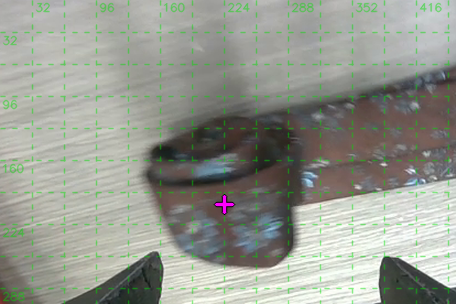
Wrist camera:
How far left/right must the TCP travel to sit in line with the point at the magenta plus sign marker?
2.1cm left
